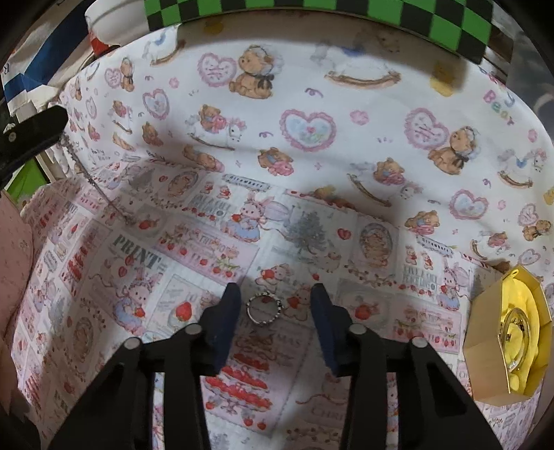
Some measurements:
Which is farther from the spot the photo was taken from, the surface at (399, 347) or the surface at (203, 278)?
the surface at (203, 278)
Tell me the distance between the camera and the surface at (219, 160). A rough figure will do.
180 mm
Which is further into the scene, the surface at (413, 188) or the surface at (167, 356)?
the surface at (413, 188)
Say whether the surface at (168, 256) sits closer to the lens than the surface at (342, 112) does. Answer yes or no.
no
